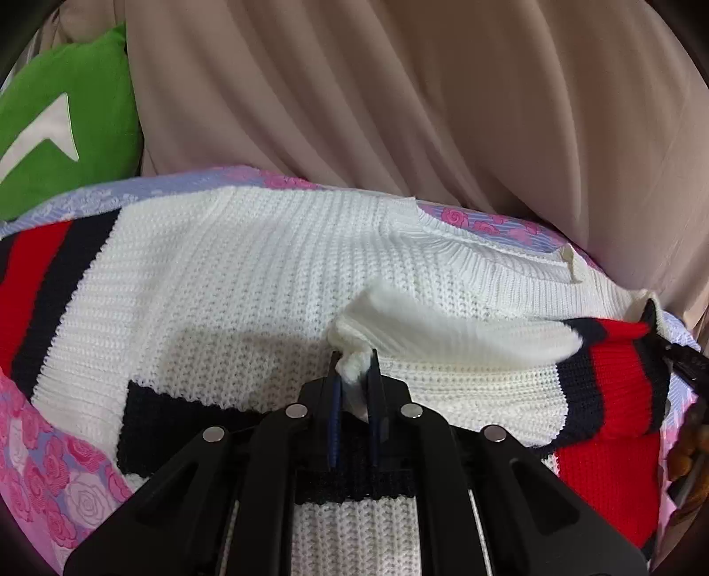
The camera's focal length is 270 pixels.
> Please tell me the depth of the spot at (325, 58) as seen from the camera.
7.1 inches
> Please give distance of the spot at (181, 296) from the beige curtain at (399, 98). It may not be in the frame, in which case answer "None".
9.2 inches
